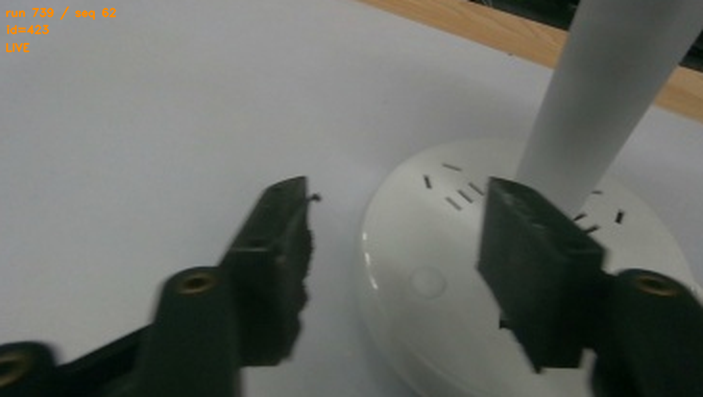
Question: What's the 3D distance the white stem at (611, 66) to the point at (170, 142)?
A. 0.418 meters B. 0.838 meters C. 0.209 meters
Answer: C. 0.209 meters

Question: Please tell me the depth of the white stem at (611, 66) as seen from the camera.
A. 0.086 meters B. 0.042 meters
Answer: A. 0.086 meters

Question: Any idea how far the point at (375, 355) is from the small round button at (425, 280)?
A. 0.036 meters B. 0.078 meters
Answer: A. 0.036 meters

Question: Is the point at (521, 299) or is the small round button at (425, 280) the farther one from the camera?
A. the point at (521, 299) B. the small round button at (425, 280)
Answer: B. the small round button at (425, 280)

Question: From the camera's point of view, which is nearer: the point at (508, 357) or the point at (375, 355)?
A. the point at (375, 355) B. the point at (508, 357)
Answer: B. the point at (508, 357)

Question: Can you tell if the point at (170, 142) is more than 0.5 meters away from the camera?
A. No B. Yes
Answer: A. No

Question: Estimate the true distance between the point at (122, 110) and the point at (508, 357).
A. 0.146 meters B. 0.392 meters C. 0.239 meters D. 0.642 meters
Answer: C. 0.239 meters

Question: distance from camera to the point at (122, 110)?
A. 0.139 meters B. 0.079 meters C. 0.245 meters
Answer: C. 0.245 meters

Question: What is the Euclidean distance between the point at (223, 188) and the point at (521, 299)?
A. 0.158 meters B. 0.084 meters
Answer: A. 0.158 meters

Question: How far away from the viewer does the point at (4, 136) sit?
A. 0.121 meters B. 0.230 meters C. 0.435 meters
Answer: B. 0.230 meters

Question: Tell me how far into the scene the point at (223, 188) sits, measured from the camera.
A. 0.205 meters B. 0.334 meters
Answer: A. 0.205 meters

